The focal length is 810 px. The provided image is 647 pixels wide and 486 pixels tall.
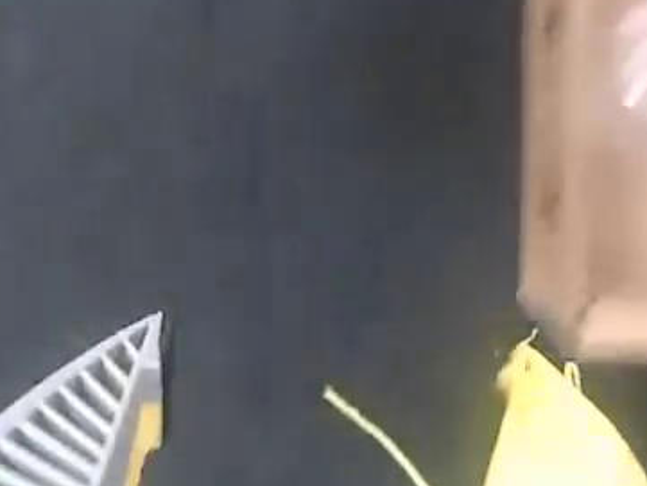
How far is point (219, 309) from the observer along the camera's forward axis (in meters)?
0.20

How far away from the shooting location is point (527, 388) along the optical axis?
4.66 inches

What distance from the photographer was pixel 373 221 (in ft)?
0.64

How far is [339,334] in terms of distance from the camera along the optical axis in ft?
0.65

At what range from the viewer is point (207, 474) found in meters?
0.20

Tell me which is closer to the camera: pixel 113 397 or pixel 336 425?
pixel 113 397

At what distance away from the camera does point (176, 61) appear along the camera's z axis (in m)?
0.20

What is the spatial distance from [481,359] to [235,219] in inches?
2.64

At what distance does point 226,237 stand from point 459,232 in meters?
0.06

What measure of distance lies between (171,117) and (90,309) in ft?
0.17

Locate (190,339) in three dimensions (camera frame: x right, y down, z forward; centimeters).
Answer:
(-3.3, 2.4, 20.1)

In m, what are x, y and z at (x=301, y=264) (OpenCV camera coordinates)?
(-0.005, 0.005, 0.198)

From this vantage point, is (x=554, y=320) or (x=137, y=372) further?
(x=554, y=320)

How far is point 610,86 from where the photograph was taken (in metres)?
0.19

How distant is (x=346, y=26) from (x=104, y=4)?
0.196 ft

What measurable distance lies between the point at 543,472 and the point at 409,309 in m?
0.10

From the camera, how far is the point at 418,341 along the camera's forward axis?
0.20m

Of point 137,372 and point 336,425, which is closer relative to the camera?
point 137,372

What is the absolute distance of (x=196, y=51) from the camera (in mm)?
195

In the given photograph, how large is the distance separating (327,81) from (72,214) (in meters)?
0.07

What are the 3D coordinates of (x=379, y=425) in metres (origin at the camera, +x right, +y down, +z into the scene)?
(0.013, 0.044, 0.200)
